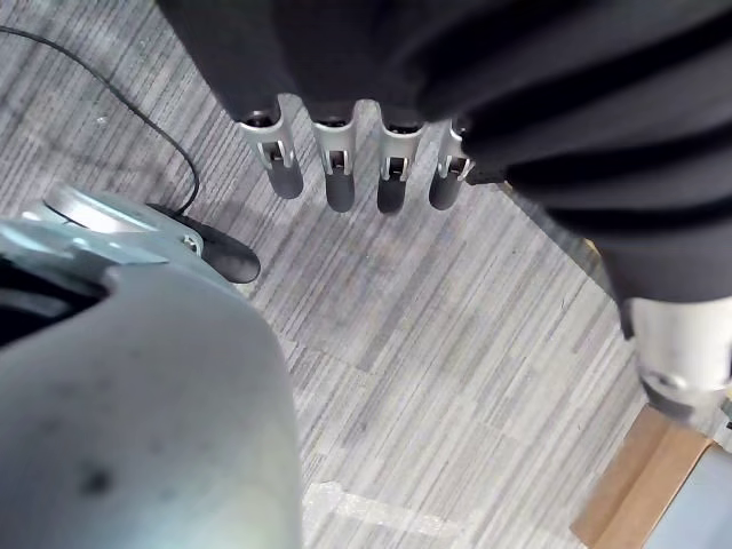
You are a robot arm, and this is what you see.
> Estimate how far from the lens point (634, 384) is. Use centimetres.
Depth: 122 centimetres.
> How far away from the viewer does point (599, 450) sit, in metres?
About 1.25 metres.
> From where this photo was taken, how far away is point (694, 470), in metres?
About 1.02 metres.
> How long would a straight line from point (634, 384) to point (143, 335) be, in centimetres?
149 centimetres
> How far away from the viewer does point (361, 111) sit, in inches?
Close to 23 inches.
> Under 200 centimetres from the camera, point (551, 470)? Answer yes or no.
Yes
